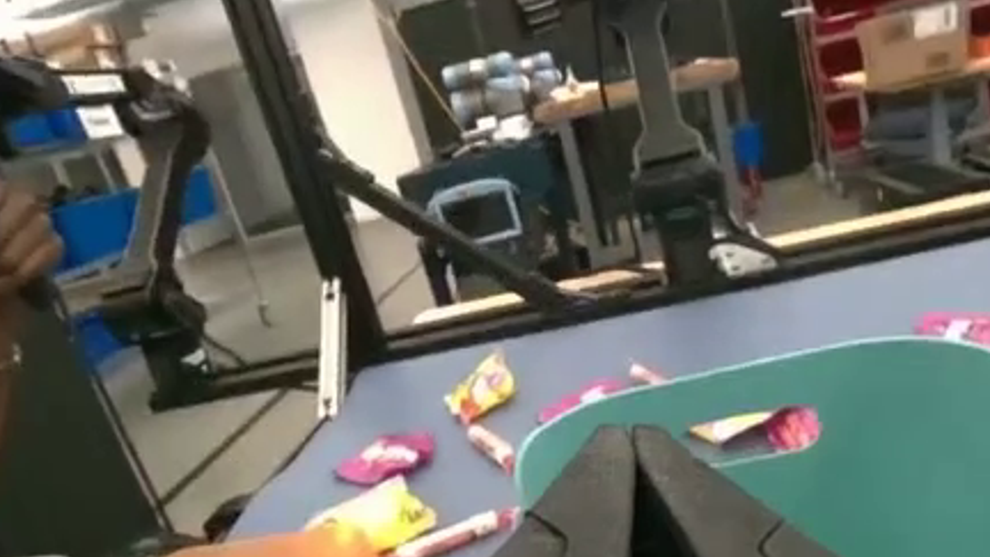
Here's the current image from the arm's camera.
**Question:** So is the yellow packet at (386, 512) left of the fingers, or right of them? Tell me briefly.
**Answer:** left

**Question:** how far do I still have to push forward to be even with the yellow packet at (386, 512)
Use m. Tell me briefly.
**Answer:** Close to 0.304 meters.

**Question:** Which way, up or down in the wrist camera picture, should the jaws move so they point straight at the yellow packet at (386, 512)? Tell me briefly.
**Answer:** In the picture, down.

